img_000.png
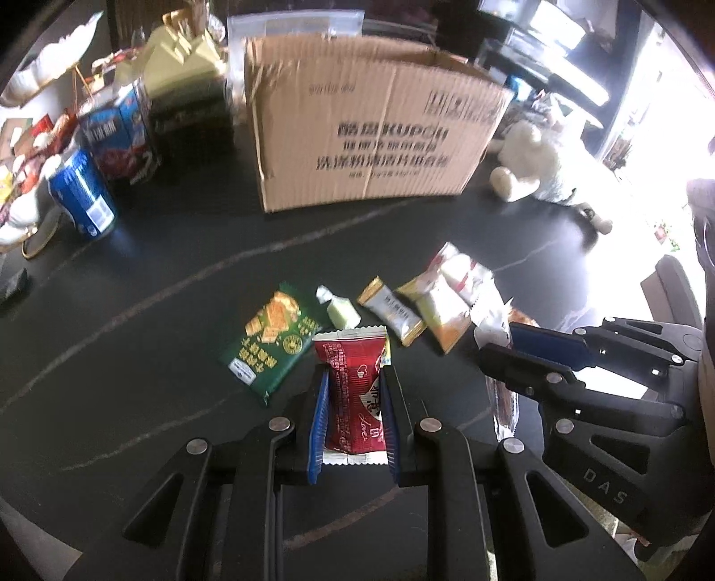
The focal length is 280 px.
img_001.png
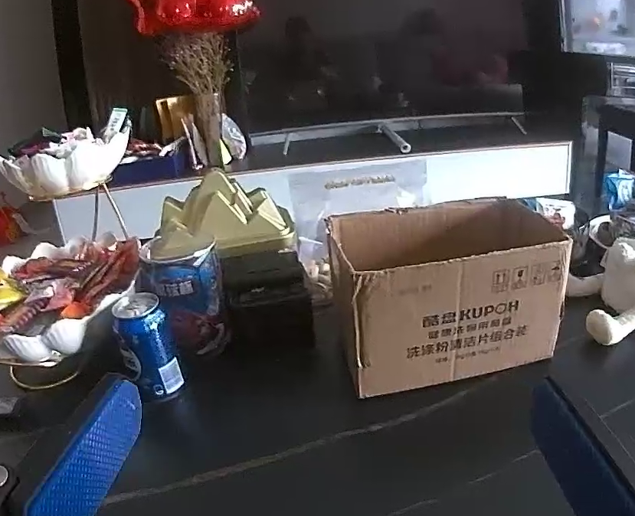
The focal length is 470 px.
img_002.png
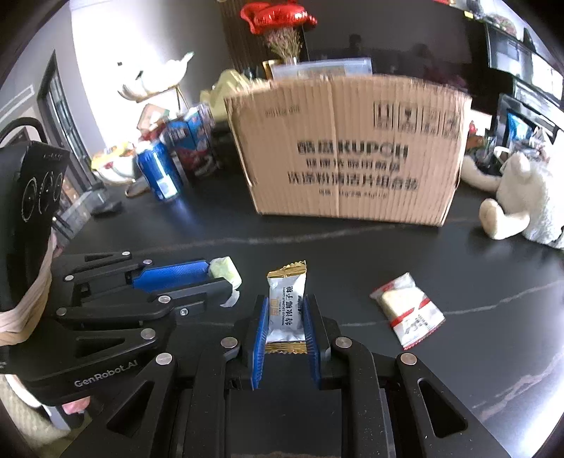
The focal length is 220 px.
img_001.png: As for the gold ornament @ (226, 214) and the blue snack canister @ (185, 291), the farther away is the gold ornament.
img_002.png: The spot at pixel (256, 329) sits 8.7 centimetres from the camera.
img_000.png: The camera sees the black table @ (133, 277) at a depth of 20.8 centimetres.
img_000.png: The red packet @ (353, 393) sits 11.4 centimetres from the camera.
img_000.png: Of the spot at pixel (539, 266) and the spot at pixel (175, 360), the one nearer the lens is the spot at pixel (175, 360).
